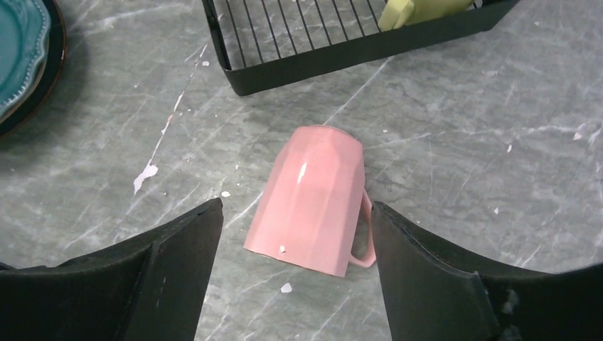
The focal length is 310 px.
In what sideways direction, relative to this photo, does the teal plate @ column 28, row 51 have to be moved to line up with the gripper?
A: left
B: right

B

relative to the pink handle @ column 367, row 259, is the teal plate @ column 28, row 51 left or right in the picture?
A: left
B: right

A

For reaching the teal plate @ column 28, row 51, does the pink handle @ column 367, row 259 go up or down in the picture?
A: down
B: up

B

